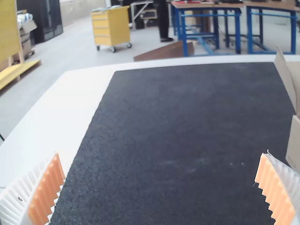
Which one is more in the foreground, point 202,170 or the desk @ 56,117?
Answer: It's point 202,170.
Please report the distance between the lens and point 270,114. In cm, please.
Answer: Roughly 56.1 cm from the viewpoint.
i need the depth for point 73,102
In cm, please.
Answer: The camera is 75.2 cm from point 73,102.
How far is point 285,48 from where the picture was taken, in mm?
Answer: Its depth is about 4039 mm.
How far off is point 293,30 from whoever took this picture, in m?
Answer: Around 2.899 m.
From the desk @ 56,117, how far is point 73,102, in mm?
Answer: roughly 98 mm
